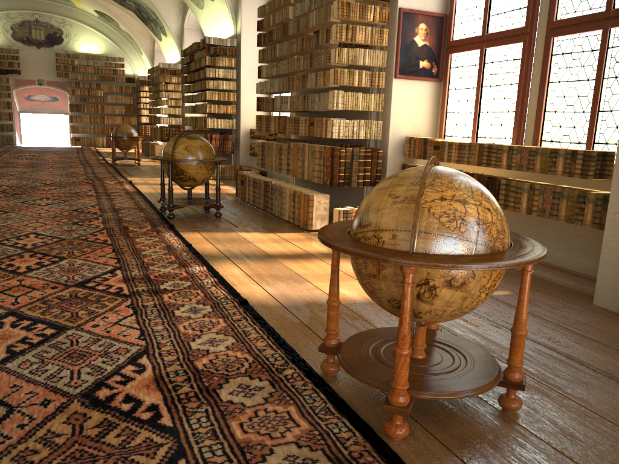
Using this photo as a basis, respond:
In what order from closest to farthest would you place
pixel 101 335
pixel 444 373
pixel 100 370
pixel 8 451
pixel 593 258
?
pixel 8 451 < pixel 444 373 < pixel 100 370 < pixel 101 335 < pixel 593 258

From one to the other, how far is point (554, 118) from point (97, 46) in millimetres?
28460

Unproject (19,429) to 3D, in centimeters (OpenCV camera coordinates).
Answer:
(-147, 95, 272)

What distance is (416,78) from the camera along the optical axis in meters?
8.20

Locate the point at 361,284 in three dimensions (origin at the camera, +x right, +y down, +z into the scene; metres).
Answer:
(0.30, 0.24, 3.08)

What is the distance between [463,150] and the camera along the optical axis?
7.11 metres

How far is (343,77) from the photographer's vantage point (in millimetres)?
7766

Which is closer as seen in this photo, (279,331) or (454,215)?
(454,215)

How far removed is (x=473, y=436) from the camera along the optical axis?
9.35 feet

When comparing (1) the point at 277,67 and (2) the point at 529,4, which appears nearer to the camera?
(2) the point at 529,4

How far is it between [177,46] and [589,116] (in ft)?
62.6

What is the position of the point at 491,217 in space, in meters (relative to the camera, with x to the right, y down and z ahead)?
(0.95, -0.13, 2.78)

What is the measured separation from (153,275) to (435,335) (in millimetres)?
3106

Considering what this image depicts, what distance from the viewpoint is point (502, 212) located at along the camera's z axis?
2.91 metres

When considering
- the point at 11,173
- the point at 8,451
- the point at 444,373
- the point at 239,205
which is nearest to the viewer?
the point at 8,451

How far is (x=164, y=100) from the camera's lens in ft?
71.4

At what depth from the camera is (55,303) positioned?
4561mm

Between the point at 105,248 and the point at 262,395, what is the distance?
4076 millimetres

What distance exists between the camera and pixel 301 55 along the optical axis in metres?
9.46

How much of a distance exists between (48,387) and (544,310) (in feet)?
13.5

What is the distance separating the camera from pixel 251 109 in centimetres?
1530

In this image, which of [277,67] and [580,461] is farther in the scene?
[277,67]

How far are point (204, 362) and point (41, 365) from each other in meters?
1.03
